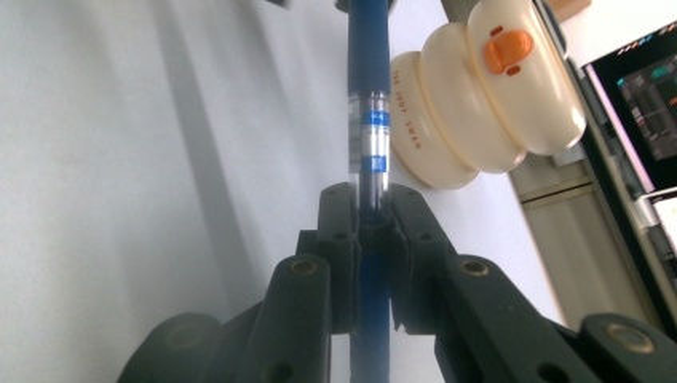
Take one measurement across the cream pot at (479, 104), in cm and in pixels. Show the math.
Physical size ~ 9.4 cm
Edge pixels: (444, 25), (506, 169)
Size in the image = sqrt((506 - 444)**2 + (169 - 25)**2) = 157 px
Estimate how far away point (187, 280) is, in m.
0.106
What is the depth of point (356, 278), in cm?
7.7
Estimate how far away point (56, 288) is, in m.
0.083
